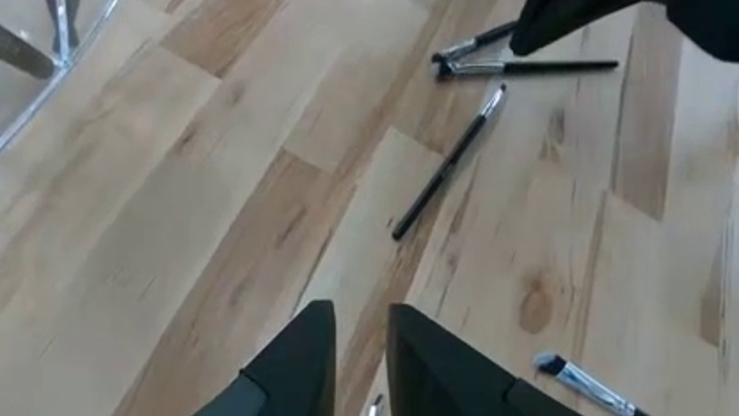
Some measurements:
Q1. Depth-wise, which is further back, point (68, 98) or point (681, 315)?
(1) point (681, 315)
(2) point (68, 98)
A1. 1

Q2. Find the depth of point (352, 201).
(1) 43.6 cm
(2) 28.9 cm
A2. 2

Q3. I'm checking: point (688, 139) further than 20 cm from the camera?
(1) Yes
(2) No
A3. 1

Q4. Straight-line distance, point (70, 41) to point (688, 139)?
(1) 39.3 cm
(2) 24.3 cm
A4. 1

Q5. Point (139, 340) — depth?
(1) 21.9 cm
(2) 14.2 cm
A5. 1

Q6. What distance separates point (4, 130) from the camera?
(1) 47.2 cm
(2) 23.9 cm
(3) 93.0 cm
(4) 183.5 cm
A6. 2

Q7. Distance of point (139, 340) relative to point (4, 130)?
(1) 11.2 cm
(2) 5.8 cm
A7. 1

